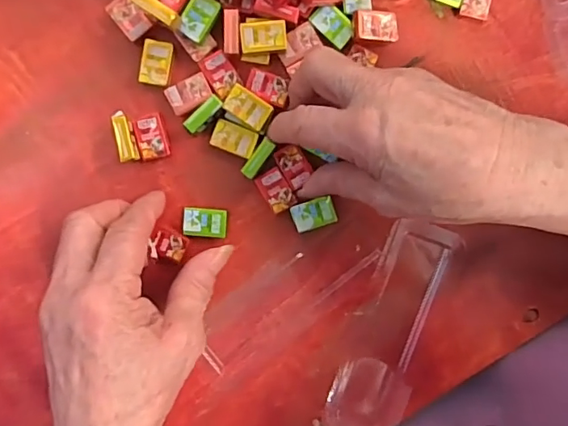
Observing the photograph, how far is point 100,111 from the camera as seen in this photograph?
0.313 meters

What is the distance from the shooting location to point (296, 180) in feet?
0.996

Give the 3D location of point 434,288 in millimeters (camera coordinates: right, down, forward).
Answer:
(93, 46, 308)

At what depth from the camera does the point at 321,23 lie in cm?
29.5

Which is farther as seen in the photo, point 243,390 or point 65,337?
point 243,390

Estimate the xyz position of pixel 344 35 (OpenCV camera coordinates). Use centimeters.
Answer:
(3.6, -10.2, 29.4)

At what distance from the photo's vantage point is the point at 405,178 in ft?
0.784

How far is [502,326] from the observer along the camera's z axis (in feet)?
1.028

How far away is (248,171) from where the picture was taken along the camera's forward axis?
0.970 feet

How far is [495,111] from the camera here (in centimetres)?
24.2

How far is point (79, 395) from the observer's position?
247mm

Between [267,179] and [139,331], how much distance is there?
11.1 cm

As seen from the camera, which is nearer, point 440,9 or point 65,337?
point 65,337

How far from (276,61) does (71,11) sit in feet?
0.410

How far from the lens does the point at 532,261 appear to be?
1.006ft

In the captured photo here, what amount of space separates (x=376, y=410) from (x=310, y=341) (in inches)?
2.28

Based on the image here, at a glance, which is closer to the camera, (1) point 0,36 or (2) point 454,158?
(2) point 454,158

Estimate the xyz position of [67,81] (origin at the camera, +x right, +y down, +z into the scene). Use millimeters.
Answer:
(-127, -78, 313)

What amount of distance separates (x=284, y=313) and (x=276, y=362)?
32 millimetres

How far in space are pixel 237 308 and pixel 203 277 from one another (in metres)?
0.044

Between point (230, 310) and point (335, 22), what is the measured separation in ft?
0.602
